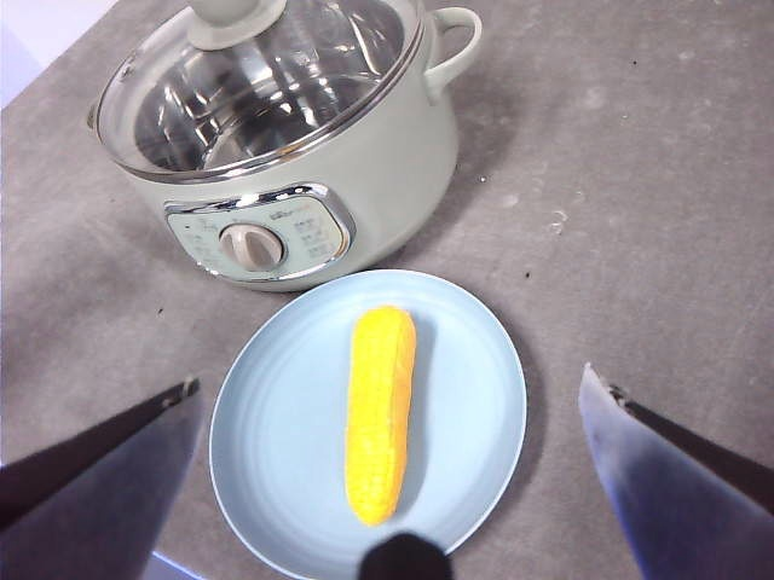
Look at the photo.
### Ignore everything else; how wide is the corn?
Around 3.6 cm, I'd say.

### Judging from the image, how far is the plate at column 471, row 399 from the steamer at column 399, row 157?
Roughly 16.0 cm.

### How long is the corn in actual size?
Around 13.1 cm long.

